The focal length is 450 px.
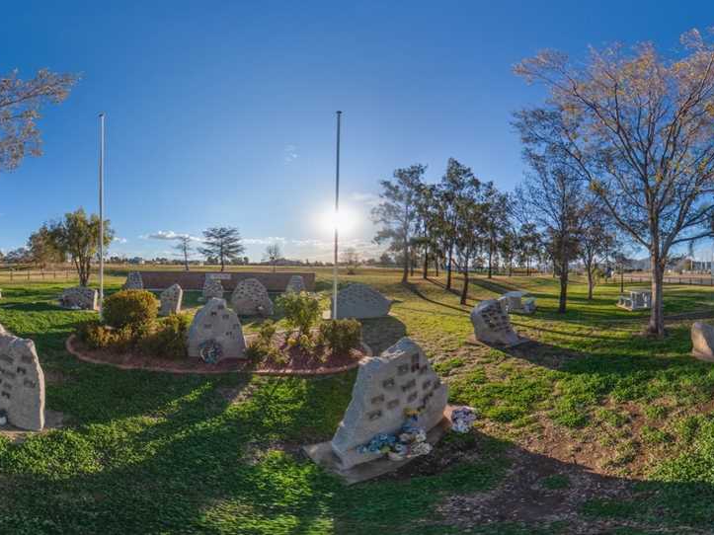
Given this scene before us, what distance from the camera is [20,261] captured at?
77.6 metres

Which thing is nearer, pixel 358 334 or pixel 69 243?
pixel 358 334

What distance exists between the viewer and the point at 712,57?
44.1ft

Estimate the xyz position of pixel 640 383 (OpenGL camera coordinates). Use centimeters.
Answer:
(679, -279, -1100)

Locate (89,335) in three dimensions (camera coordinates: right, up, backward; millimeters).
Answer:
(-8266, -2094, -13812)

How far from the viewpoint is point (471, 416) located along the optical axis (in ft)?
32.0

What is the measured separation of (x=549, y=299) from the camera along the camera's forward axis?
104ft

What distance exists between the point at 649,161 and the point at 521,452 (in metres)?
11.6

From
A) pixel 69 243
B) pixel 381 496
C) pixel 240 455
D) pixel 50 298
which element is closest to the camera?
pixel 381 496

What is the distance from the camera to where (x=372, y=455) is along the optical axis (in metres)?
8.37

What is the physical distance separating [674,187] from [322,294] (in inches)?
475

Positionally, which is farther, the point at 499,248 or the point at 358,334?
the point at 499,248

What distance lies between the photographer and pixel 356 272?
53.6 meters

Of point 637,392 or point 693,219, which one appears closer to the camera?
point 637,392

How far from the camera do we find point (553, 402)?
10.9 m

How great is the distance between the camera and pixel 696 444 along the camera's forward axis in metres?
7.98

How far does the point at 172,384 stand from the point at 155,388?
425mm

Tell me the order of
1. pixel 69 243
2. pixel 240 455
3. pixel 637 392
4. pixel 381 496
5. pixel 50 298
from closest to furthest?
pixel 381 496 < pixel 240 455 < pixel 637 392 < pixel 50 298 < pixel 69 243

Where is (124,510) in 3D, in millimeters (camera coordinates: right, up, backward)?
(-3238, -3396, -6248)

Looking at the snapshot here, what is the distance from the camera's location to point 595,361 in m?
12.8

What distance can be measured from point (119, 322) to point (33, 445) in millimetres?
7017

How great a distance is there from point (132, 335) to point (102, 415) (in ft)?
14.8

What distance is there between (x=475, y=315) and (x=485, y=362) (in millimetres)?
2299
